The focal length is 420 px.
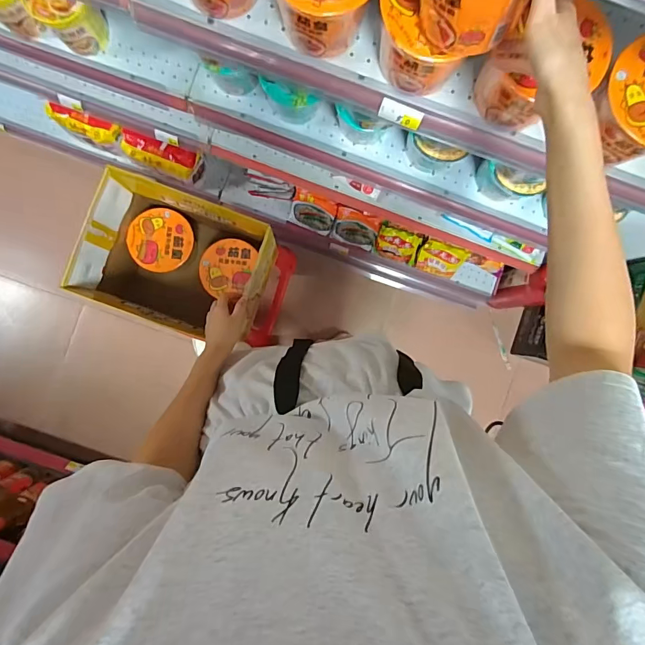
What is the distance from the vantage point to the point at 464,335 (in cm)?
149.1

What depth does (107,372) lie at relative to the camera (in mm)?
1480

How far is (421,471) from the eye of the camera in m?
0.284

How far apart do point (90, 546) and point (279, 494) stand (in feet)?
0.445

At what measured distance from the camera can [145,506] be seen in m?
0.329

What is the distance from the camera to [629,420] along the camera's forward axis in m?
0.300

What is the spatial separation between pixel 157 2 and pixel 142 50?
1.026ft

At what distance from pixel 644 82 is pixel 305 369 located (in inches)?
20.51

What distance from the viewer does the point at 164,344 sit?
156.1 centimetres

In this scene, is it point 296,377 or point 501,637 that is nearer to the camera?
point 501,637

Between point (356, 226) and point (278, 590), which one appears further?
point (356, 226)

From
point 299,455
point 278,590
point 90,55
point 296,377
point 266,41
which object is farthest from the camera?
point 90,55

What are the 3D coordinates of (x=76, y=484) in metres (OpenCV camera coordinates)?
(-0.233, 0.154, 0.396)

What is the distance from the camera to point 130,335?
1.503 meters

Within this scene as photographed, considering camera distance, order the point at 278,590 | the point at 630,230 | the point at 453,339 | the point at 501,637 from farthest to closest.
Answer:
the point at 453,339, the point at 630,230, the point at 278,590, the point at 501,637

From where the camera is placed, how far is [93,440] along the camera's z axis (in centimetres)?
147.0

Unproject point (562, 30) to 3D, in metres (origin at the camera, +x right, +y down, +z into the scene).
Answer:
(0.204, -0.248, 0.354)

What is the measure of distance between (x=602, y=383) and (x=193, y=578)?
32.7cm

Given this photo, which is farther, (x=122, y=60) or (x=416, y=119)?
(x=122, y=60)

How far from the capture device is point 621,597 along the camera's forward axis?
0.195 metres

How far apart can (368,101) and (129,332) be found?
4.045 feet

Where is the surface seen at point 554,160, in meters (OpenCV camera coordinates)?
(0.213, -0.148, 0.382)

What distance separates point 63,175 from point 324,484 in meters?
1.761
